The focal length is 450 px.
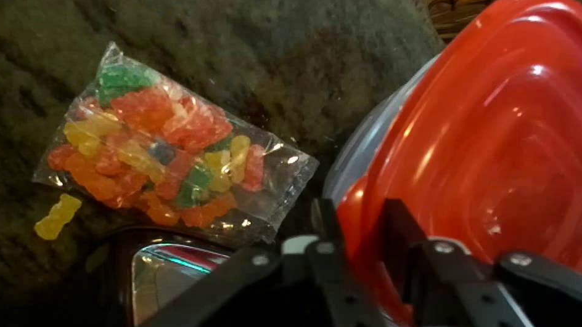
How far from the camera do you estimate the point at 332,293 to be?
0.10 m

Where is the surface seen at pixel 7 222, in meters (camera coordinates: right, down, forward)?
(-0.161, 0.033, 0.249)

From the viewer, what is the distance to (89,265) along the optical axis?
24.1cm

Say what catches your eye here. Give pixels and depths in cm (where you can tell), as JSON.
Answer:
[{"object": "lid", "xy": [523, 144], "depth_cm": 19.7}, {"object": "bowl", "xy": [362, 150]}]

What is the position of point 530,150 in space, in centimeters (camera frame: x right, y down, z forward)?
(10.3, -0.5, 19.9)

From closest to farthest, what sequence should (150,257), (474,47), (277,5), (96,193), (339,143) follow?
(474,47)
(150,257)
(96,193)
(277,5)
(339,143)

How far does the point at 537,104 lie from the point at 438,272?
114mm

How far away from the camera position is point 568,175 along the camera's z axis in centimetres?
20.6

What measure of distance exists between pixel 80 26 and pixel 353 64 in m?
0.16

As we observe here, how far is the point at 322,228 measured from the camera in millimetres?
143

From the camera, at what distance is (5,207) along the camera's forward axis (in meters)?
0.25

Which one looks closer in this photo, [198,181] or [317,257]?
[317,257]

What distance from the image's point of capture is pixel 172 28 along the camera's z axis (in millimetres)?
255

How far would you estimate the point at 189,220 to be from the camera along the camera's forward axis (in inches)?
10.38

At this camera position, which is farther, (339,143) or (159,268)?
(339,143)

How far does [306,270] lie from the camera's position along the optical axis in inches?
4.75

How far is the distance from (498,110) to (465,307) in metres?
0.12

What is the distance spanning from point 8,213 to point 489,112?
0.823ft
